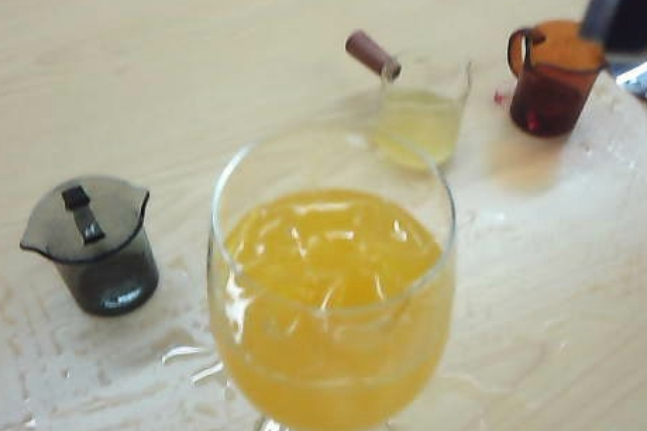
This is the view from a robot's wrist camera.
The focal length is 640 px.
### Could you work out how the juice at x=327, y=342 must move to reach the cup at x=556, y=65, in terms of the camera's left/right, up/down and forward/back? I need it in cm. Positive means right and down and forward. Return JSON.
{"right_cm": 15.0, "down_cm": -14.3, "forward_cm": 25.5}

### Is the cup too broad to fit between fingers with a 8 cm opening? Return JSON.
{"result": false}

